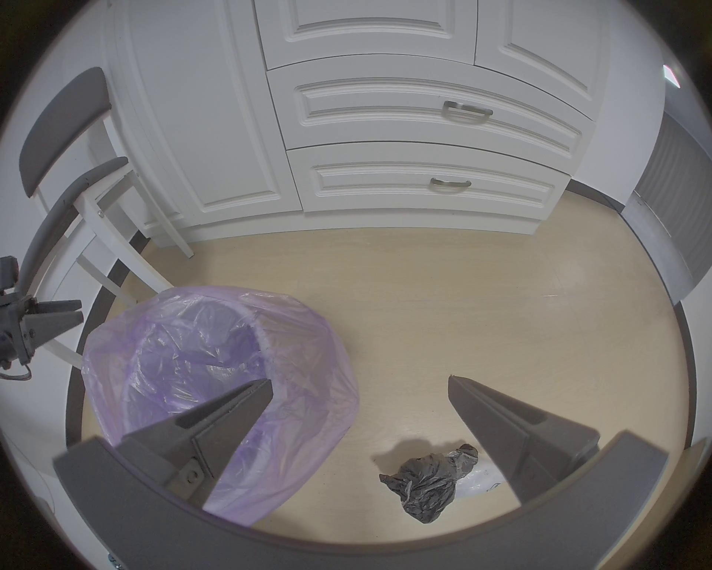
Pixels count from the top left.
How much deeper does point [251, 255] sit in the image than point [463, 150]?
It's 21.0 centimeters deeper.
Point [388, 432] is how far from the camera?
The depth is 29.3 centimeters.
I want to know how far point [405, 205] is from the camera.
That's 49.6 centimeters.
What's the range from the camera to point [526, 368]?
It's about 32.1 centimeters away.
